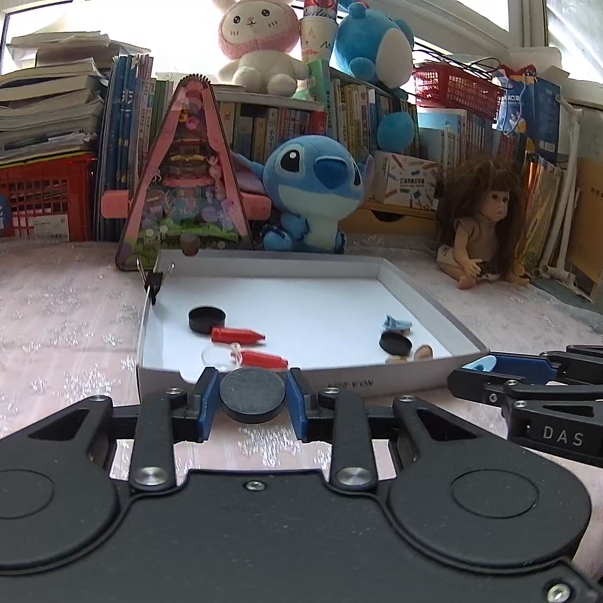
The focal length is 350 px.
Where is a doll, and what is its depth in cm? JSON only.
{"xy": [482, 222], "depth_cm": 51.6}
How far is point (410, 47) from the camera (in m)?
0.582
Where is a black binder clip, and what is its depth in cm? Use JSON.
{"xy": [154, 281], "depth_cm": 31.5}
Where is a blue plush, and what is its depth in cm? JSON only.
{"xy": [315, 186], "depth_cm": 42.6}
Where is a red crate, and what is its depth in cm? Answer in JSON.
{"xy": [24, 203], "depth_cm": 42.8}
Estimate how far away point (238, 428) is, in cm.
21.3
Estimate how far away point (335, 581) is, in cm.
3.5
